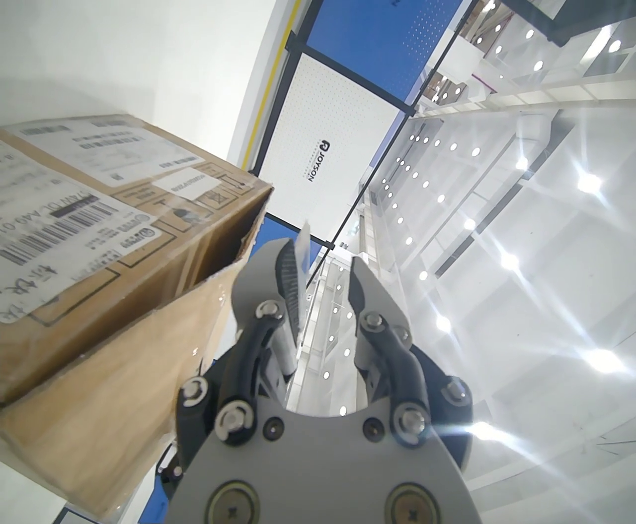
From the camera's viewpoint, the closer of the spot at (286, 415) and the box near (100, 224) is the spot at (286, 415).
The picture puts the spot at (409, 97) at a depth of 192.6 cm.
Comparing how far the spot at (74, 333) and the spot at (342, 225) are from the camera, the nearer is the spot at (74, 333).
